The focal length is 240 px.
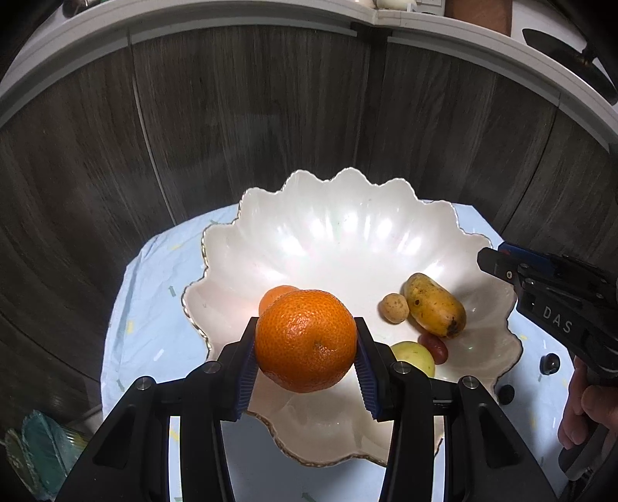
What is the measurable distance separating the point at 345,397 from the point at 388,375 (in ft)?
0.371

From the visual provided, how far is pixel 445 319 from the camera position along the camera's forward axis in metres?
0.171

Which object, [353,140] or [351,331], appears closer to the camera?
[351,331]

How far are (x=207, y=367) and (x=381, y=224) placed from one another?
24.5 cm

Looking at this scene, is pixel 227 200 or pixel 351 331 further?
pixel 227 200

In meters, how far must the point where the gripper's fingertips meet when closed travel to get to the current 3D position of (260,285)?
0.099

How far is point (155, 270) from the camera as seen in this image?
237 mm

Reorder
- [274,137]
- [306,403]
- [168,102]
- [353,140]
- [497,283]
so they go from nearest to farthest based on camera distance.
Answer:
[306,403] → [497,283] → [168,102] → [274,137] → [353,140]

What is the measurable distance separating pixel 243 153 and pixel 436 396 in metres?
0.388

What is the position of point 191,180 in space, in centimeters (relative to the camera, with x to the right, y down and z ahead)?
(-17.3, -12.3, 31.1)

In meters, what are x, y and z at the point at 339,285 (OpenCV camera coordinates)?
(0.034, 0.023, 0.237)

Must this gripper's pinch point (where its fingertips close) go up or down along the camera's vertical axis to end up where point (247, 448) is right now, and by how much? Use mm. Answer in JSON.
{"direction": "down", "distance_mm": 107}

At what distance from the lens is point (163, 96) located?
202mm

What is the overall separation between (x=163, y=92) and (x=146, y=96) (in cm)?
2.2

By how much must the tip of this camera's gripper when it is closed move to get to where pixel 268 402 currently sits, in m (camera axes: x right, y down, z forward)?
(-0.024, 0.055, 0.002)

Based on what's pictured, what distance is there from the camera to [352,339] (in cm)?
9.3

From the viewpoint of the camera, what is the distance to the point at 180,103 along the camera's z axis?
22.4 centimetres

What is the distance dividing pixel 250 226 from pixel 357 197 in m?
0.128

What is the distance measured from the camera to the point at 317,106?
14.71 inches

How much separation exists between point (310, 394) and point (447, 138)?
18.13 inches

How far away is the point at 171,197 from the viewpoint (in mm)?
305

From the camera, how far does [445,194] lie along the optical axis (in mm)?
410

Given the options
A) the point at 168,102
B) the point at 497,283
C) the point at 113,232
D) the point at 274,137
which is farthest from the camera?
the point at 274,137

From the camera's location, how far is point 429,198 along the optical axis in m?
0.447

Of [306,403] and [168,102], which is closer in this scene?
[306,403]

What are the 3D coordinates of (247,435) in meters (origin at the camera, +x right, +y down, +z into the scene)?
(-0.045, 0.133, 0.144)

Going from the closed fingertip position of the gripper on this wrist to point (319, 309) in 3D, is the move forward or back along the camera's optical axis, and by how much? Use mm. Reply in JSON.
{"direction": "back", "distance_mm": 37}
